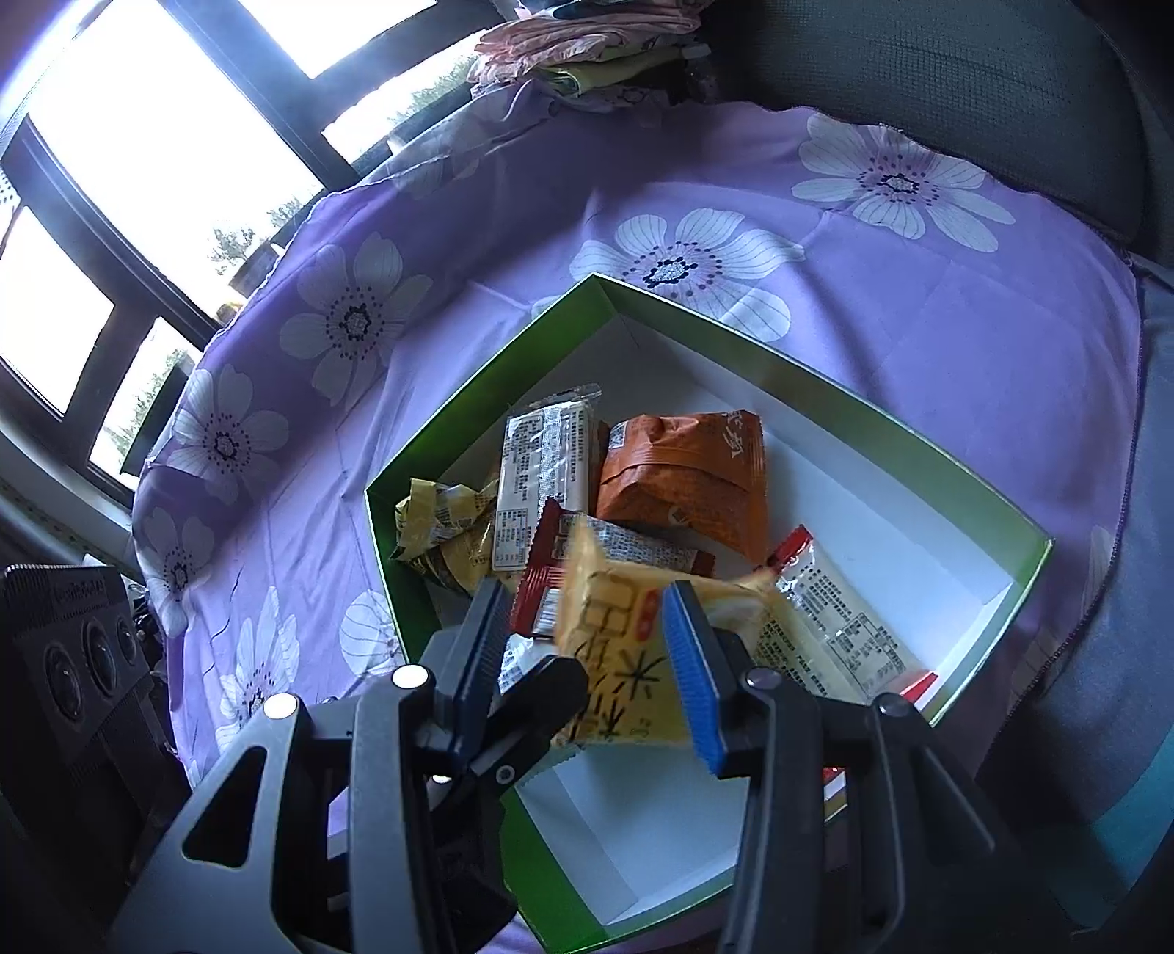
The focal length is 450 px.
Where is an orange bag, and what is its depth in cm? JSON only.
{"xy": [695, 472], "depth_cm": 18.6}
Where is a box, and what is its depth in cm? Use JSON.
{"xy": [601, 859], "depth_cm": 14.9}
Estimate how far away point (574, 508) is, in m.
0.212
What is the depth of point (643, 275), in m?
0.359
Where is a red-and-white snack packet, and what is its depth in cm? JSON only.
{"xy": [536, 604], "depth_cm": 17.9}
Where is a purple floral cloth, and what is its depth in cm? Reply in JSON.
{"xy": [943, 293], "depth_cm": 22.4}
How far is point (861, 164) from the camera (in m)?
0.332
